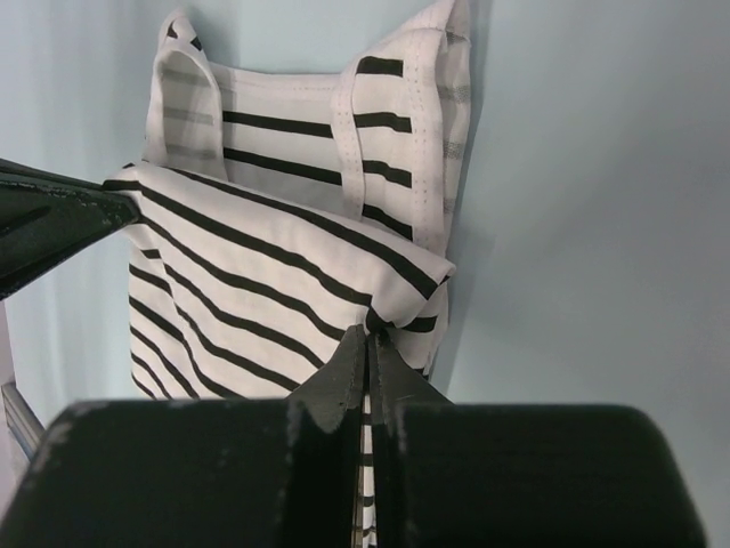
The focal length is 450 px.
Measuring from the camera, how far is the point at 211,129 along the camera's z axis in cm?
24.0

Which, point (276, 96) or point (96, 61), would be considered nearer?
point (276, 96)

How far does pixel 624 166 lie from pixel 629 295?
0.041 m

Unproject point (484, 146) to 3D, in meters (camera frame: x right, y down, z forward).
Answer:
(0.039, -0.046, 0.157)

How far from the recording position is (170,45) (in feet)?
0.720

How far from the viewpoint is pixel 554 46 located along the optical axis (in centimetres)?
13.8

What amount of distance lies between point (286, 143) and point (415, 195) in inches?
3.26

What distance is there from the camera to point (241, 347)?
22.4cm

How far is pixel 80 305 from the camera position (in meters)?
0.436

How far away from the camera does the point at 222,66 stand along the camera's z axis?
0.759ft

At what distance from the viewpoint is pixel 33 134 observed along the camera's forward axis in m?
0.420

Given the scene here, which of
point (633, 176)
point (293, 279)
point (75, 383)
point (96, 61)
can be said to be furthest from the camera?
point (75, 383)

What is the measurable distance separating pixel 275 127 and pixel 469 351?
0.147m

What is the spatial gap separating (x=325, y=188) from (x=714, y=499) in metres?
0.192

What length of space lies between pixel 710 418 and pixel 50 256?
0.295 metres

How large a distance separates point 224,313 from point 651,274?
0.194 metres

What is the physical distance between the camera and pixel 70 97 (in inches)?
14.21

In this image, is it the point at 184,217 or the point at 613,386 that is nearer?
the point at 613,386

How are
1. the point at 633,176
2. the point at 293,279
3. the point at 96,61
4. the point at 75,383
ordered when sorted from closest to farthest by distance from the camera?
the point at 633,176 < the point at 293,279 < the point at 96,61 < the point at 75,383

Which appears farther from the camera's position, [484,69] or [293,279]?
[293,279]

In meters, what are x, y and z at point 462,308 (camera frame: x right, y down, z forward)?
(0.034, 0.015, 0.175)

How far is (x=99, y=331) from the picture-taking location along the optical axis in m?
0.418

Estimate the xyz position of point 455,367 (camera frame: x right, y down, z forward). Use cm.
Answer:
(3.3, 4.0, 18.2)
